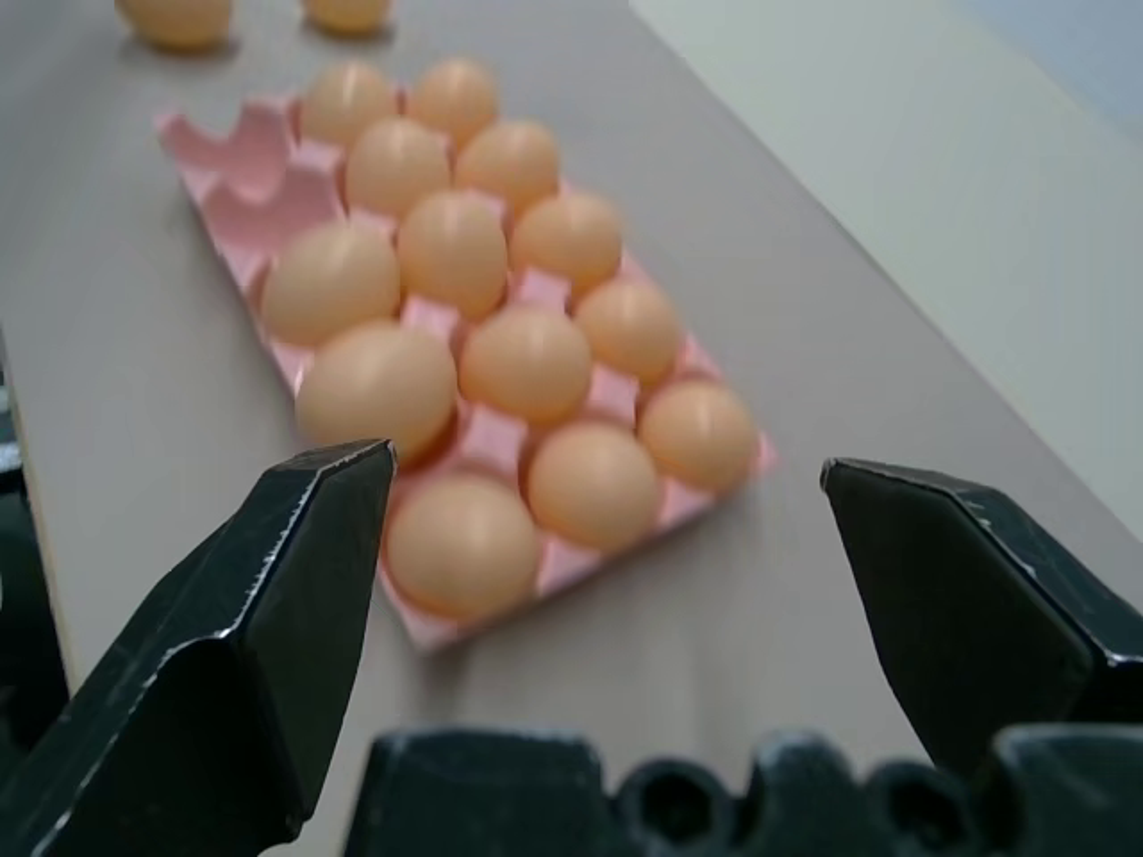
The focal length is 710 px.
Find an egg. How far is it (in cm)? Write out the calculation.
Position in the image: (461, 540)
Edge pixels: (462, 475), (462, 620)
Span in the image = 620 - 475 = 145 px
True span ≈ 3.9 cm
Depth = focal length * true span / span in the image = 710 * 3.9 / 145 = 19.1 cm
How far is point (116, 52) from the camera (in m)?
0.334
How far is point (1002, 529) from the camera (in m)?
0.069
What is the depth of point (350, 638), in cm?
8.1
